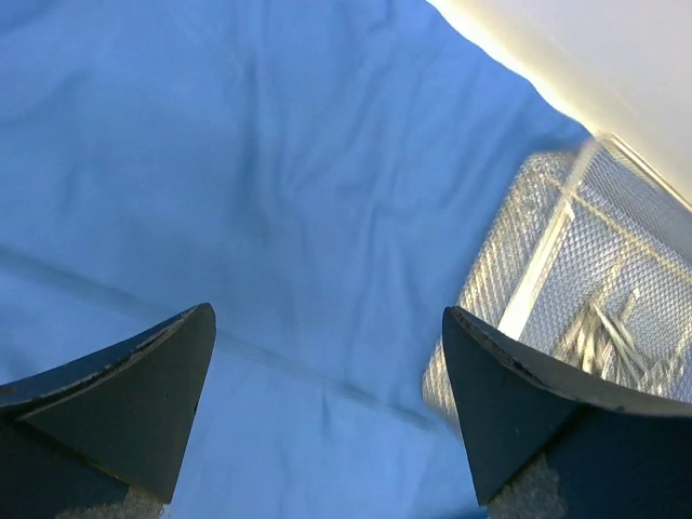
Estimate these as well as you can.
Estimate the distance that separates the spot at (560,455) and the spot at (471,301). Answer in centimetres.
29.2 cm.
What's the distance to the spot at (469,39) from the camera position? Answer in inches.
12.5 in.
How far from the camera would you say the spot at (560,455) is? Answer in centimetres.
6.8 cm.
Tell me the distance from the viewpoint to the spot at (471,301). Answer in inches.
13.8 in.
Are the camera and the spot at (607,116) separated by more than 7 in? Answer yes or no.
Yes.
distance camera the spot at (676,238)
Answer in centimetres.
44.8 cm.
